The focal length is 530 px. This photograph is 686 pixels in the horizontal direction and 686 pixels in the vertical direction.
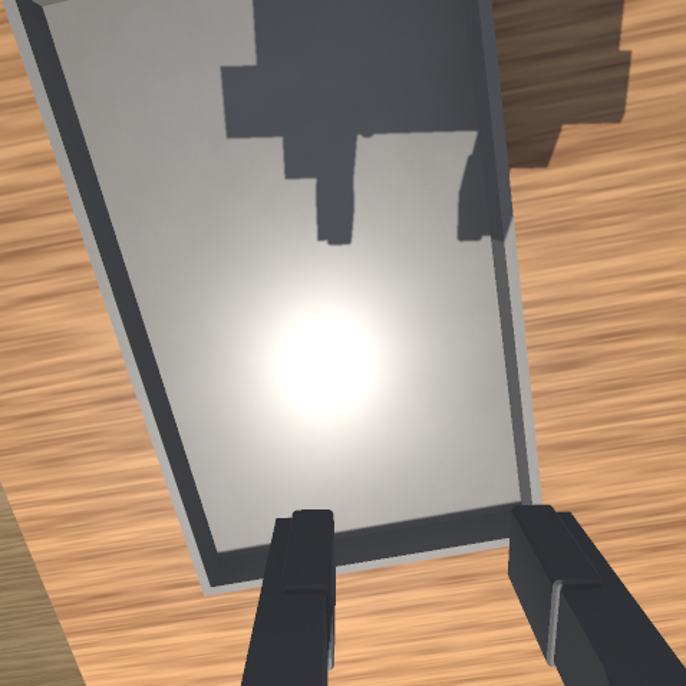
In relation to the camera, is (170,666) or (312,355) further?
(170,666)

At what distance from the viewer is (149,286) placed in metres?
0.23

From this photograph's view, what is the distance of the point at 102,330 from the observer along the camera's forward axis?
0.778 feet

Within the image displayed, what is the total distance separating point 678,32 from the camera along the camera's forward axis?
0.663ft

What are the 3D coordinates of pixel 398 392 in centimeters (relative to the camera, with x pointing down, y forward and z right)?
(2.3, 24.4, 2.6)

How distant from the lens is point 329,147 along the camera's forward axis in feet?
0.69

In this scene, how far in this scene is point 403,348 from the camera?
23.7cm

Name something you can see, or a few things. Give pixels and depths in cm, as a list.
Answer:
- tray [297,230]: 22.1 cm

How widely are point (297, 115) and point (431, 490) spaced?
7.15 inches

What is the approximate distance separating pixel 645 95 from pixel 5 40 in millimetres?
252

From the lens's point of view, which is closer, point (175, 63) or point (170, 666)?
point (175, 63)

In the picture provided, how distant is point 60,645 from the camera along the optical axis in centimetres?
125.7

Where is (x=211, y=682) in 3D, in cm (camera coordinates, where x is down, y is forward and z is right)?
(19.3, 30.1, -7.5)

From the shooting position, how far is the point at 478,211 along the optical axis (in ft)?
0.72

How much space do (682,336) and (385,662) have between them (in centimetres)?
23.1

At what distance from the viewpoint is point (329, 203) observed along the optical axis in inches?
8.57

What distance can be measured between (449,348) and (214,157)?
0.13 m
